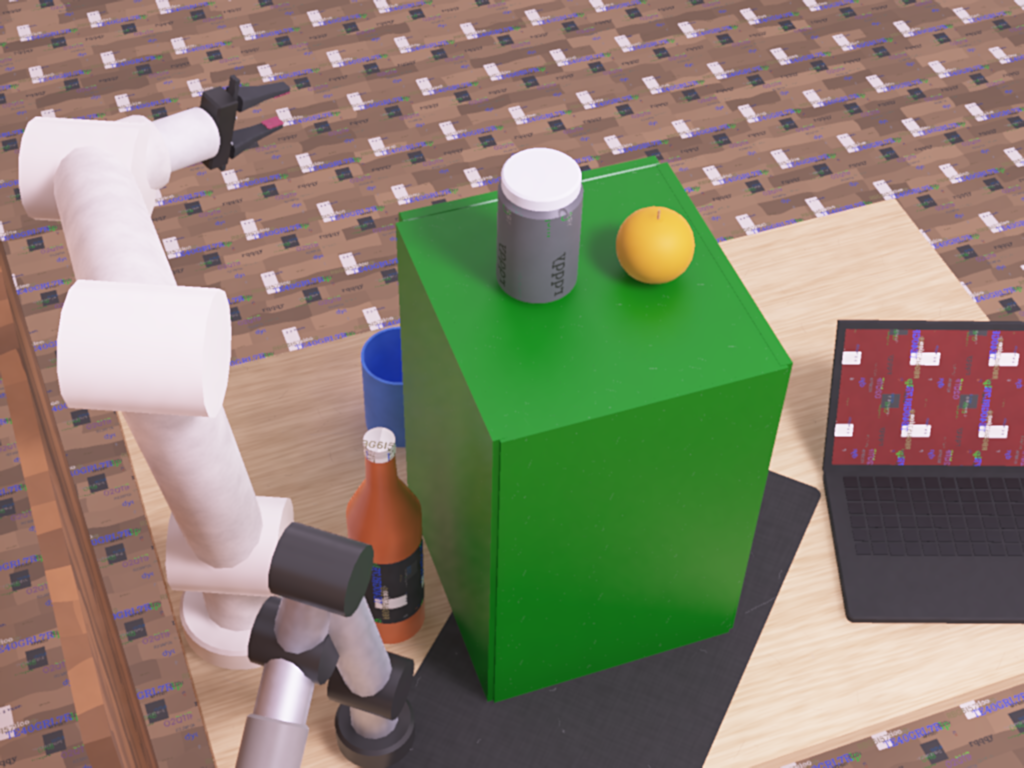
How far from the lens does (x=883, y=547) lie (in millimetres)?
1814

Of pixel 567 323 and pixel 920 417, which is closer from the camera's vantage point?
pixel 567 323

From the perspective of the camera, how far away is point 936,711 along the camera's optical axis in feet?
5.638

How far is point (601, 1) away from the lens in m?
4.095

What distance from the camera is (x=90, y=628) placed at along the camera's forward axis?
4.323 ft

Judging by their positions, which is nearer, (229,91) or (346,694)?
(346,694)

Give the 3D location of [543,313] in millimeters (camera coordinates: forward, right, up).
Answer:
(1464, 29, 64)

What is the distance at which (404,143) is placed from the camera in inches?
146.26

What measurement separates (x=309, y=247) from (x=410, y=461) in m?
1.769

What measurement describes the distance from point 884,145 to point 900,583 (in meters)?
2.156

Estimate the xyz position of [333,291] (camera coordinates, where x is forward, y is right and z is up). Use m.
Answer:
(3.396, -0.376, 0.195)

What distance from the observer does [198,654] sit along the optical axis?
5.611 feet

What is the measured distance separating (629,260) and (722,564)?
36.3 centimetres

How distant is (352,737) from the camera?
1.618 meters

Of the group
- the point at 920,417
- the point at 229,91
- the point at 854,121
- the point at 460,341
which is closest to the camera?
the point at 460,341

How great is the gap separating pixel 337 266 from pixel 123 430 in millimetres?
1559

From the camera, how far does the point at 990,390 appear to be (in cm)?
184.8
